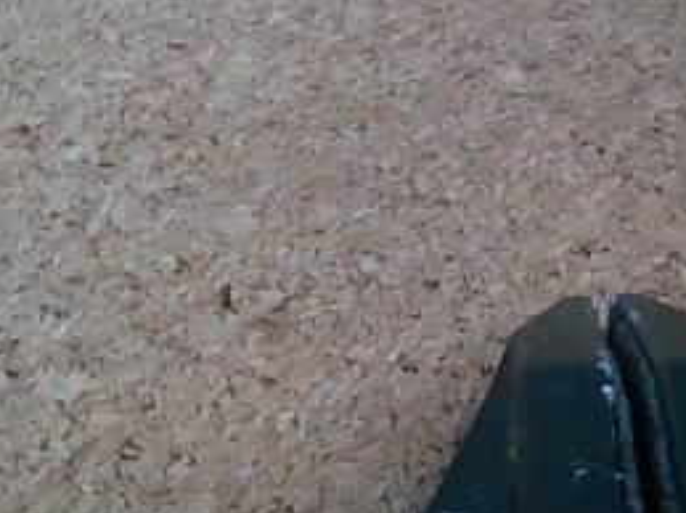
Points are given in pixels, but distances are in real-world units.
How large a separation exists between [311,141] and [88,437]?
0.042 m

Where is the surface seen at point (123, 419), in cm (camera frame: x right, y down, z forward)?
(-2.1, 1.6, 10.7)

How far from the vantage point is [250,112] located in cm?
12.9

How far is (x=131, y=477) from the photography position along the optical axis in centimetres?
10.3

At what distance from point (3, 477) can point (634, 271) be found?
0.217 feet

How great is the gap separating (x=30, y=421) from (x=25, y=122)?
4.2 centimetres

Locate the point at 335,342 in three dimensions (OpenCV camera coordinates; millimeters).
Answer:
(-1, 9, 108)

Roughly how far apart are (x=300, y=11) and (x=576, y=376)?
75 millimetres

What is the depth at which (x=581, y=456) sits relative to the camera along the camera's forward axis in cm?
7.0

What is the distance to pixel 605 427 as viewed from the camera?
0.074 meters

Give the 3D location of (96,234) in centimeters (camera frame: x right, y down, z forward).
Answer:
(-2.7, -0.2, 12.1)

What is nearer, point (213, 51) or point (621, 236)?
point (621, 236)

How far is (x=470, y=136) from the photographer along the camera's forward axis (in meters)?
0.122

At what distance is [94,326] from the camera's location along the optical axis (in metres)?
0.114

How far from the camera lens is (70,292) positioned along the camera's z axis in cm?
11.7

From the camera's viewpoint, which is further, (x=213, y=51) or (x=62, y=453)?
(x=213, y=51)

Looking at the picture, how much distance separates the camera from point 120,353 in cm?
11.1

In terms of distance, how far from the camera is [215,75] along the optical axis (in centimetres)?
13.3

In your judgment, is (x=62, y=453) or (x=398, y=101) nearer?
(x=62, y=453)
